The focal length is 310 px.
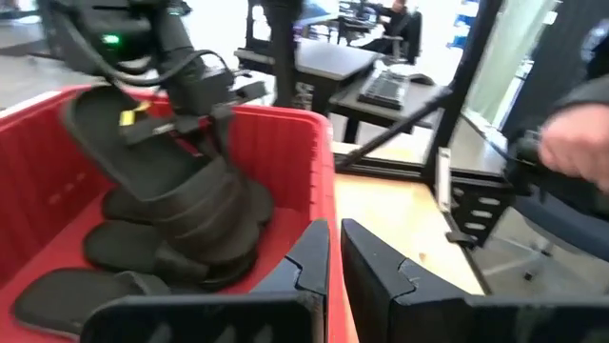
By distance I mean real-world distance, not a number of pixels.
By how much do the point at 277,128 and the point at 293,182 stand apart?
107 mm

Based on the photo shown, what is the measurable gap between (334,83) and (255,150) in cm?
60.2

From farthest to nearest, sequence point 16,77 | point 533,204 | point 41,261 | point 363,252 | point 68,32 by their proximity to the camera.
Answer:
point 16,77, point 533,204, point 41,261, point 68,32, point 363,252

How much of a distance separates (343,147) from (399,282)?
823 mm

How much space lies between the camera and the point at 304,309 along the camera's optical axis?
0.117ft

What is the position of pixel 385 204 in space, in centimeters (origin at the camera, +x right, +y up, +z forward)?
(17.6, -6.6, 68.6)

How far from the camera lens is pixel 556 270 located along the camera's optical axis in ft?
5.457

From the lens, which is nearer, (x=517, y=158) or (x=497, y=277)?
(x=517, y=158)

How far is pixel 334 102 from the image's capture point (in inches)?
41.11

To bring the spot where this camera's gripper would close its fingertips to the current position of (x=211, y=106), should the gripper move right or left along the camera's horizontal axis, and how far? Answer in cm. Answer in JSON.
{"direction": "left", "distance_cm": 12.3}

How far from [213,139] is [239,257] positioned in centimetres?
16.5

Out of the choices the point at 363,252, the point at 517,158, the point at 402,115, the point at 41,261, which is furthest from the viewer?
the point at 402,115

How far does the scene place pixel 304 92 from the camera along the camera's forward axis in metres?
1.088

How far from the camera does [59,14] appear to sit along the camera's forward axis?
28.3cm

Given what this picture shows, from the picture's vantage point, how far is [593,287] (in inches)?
63.06

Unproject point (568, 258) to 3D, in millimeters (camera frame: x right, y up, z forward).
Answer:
(1506, -483, 1756)

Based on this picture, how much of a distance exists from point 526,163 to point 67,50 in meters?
0.895

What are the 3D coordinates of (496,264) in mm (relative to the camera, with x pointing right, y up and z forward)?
(1025, -485, 1654)

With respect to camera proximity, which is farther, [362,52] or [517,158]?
[362,52]

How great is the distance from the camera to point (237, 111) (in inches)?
20.07

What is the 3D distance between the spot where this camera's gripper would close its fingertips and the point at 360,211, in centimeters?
55.7

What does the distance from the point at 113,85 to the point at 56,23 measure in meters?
0.069

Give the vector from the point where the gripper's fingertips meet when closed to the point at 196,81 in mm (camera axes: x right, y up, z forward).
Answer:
(-134, 124, 236)

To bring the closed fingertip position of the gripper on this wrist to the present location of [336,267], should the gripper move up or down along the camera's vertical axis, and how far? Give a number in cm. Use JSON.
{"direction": "down", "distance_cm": 5.3}

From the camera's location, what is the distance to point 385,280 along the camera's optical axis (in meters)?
0.065

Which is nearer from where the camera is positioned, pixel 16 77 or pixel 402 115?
pixel 402 115

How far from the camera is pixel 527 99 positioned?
2989 millimetres
